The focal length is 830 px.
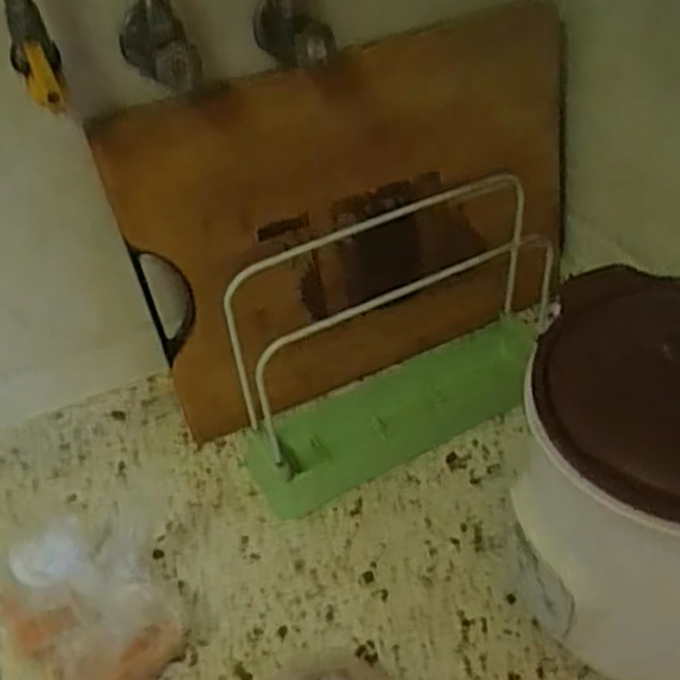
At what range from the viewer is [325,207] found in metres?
0.701

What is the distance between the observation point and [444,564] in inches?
24.70

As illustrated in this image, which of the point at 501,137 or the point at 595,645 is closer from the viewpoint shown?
the point at 595,645

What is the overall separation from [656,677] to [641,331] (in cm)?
21.0

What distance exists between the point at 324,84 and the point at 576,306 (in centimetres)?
26.1

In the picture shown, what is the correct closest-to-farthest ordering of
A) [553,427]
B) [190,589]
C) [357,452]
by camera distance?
[553,427], [190,589], [357,452]

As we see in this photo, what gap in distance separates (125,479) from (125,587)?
0.499ft

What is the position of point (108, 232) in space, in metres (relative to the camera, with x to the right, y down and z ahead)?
(-0.173, -0.081, 0.637)

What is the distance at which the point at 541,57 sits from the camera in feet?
2.172

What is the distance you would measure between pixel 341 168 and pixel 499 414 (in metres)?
0.255

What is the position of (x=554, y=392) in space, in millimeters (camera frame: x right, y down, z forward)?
(127, 31, 483)

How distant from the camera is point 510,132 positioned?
728mm

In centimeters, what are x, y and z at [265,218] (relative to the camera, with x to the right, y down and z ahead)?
(-6.0, -9.9, 68.3)

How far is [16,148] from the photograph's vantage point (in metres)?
0.573

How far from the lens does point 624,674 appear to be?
1.643ft

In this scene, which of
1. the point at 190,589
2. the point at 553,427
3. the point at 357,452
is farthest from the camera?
the point at 357,452

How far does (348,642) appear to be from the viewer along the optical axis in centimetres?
58.9

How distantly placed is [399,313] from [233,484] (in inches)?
8.46

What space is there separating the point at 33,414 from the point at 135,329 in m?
0.111

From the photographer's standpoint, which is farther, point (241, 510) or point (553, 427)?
point (241, 510)

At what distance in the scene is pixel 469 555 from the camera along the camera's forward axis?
0.630 metres

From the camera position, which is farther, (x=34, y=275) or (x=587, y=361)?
(x=34, y=275)

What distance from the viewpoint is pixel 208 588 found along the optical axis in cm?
63.3
